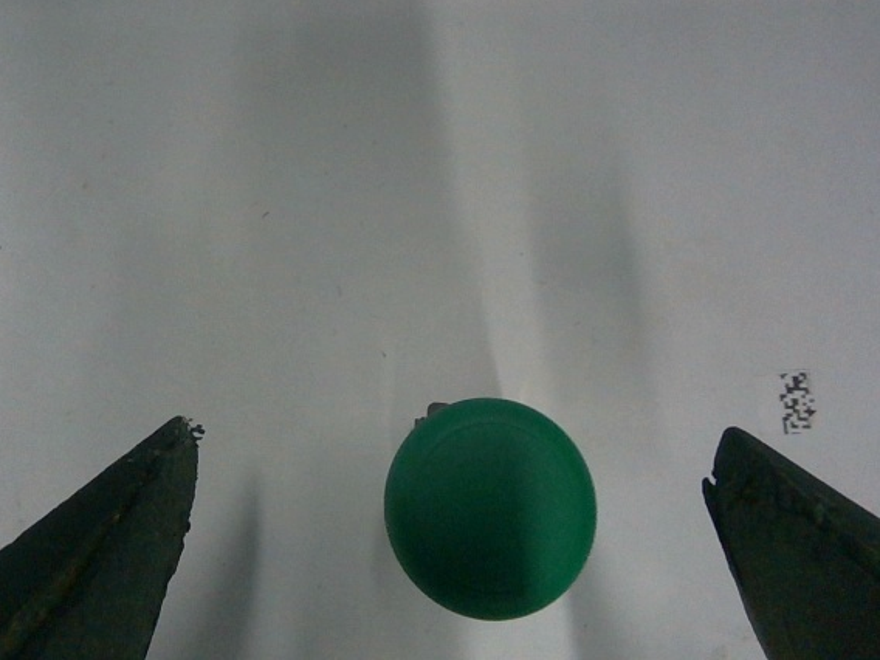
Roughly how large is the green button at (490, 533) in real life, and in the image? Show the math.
True span ≈ 3.8 cm
Edges: (490, 398), (490, 618)
Span in the image = 618 - 398 = 220 px
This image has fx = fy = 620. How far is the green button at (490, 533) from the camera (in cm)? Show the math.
Distance = focal length * true span / span in the image = 620 * 3.8 / 220 = 10.7 cm
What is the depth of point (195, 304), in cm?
19.8
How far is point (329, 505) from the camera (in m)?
0.18
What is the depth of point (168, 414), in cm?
18.8
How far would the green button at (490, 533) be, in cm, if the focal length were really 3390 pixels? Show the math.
Distance = focal length * true span / span in the image = 3390 * 3.8 / 220 = 58.6 cm
